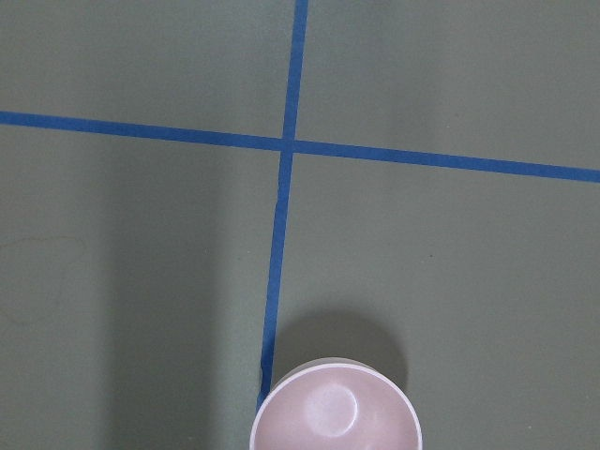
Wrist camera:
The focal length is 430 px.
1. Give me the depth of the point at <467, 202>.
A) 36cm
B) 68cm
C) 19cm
A) 36cm
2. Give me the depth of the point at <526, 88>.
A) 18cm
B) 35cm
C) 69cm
B) 35cm
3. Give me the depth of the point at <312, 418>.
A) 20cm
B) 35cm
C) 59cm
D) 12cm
B) 35cm
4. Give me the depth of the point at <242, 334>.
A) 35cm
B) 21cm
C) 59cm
A) 35cm
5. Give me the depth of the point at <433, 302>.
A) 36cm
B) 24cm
A) 36cm
